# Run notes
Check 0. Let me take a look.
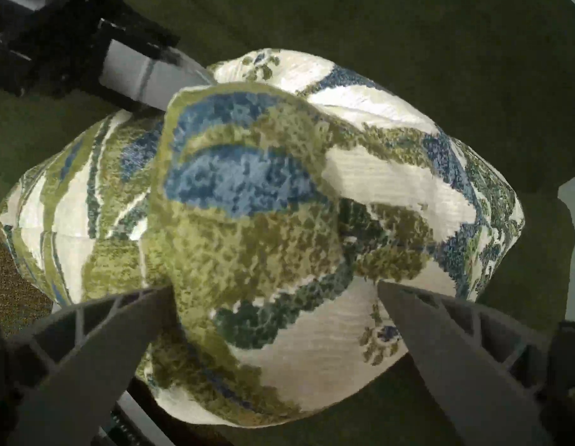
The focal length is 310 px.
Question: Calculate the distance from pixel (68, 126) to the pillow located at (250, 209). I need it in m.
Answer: Around 0.524 metres, point to point.

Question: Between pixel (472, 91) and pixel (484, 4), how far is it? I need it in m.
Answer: My estimate is 0.140 metres.

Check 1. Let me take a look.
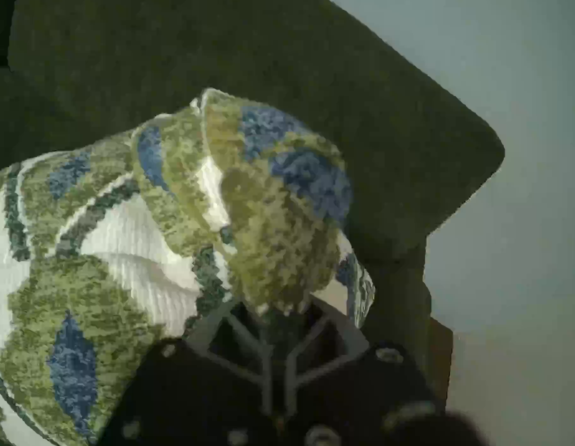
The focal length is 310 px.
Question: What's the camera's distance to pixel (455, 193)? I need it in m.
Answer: About 0.533 metres from the camera.

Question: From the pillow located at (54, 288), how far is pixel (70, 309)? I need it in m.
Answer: Somewhere around 0.012 metres.

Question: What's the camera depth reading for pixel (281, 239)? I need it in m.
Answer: Pixel (281, 239) sits about 0.103 metres away.

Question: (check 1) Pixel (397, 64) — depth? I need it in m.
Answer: Roughly 0.467 metres.

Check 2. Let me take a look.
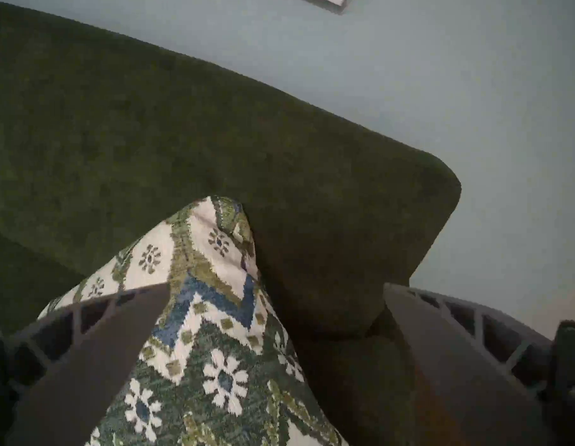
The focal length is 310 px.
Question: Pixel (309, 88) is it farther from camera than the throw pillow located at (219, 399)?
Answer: yes

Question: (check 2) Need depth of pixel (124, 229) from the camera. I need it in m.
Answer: Approximately 0.486 metres.

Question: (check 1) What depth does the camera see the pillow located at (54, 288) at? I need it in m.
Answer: 0.106 metres from the camera.

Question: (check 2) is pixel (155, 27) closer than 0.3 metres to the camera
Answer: no

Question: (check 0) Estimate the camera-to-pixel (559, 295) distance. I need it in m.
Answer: Close to 0.359 metres.

